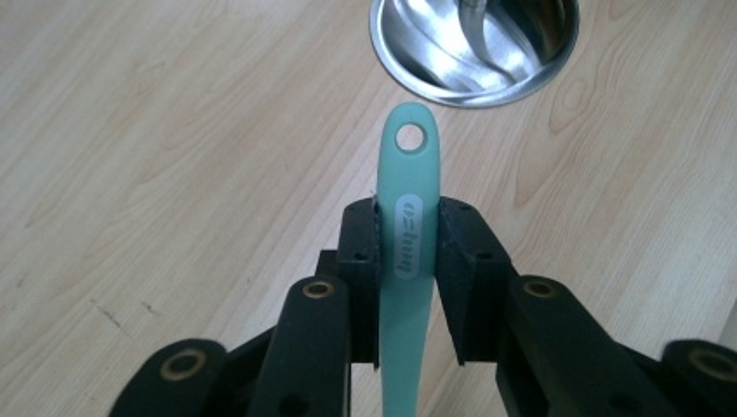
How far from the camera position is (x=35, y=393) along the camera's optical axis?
0.24 meters

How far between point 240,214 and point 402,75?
0.488 ft

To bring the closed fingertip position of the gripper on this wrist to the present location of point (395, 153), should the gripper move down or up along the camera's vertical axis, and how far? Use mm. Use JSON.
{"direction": "up", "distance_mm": 22}

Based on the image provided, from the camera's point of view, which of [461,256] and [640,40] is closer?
[461,256]

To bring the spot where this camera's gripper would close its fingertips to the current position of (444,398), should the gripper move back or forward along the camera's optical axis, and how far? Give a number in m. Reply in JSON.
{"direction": "forward", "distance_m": 0.103}

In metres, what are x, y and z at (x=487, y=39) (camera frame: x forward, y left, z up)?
(0.266, -0.084, 0.120)

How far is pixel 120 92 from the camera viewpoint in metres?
0.29

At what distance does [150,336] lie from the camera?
24.5cm

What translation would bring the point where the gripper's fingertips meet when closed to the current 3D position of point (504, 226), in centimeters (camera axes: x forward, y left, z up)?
(12.3, -7.6, -0.4)

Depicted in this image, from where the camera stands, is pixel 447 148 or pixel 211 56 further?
pixel 211 56

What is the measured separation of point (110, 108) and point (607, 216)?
0.36 m

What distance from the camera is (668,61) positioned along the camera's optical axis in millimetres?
249

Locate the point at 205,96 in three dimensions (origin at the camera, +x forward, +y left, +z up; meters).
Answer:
(0.283, 0.123, 0.085)

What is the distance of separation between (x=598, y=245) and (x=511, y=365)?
0.19 meters

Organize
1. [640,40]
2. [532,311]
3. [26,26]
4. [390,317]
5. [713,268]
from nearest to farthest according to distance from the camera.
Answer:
[532,311] < [390,317] < [713,268] < [640,40] < [26,26]

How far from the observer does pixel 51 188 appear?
279mm

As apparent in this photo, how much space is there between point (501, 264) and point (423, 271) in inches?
1.51

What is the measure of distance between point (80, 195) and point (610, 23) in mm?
399

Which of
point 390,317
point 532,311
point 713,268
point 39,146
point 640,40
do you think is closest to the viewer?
point 532,311

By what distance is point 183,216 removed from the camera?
0.26m

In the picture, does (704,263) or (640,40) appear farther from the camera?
(640,40)

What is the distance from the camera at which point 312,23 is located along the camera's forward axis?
0.29m

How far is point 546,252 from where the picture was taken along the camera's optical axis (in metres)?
0.23

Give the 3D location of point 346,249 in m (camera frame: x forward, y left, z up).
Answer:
(0.082, 0.005, -0.009)

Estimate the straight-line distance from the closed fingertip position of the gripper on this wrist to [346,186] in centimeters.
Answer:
14.5

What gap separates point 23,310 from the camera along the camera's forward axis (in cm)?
25.9

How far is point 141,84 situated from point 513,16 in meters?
0.28
